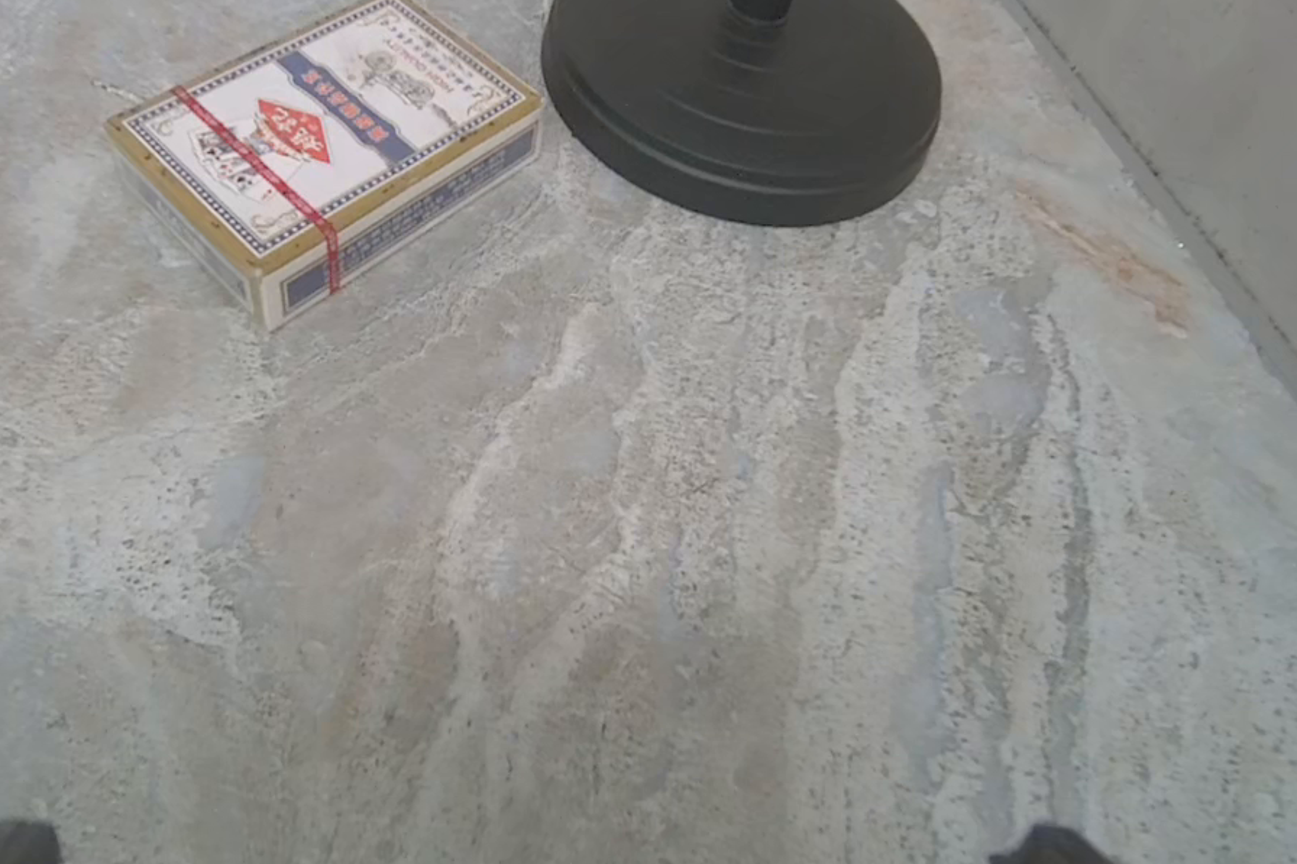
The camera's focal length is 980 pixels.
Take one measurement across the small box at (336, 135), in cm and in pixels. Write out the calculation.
Actual span: about 6.2 cm
Opposite edges: (275, 44), (406, 240)
Apparent span = sqrt((406 - 275)^2 + (240 - 44)^2) = 236 px
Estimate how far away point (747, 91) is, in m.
0.273
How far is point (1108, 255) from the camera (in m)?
0.271
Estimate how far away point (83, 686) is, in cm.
17.1
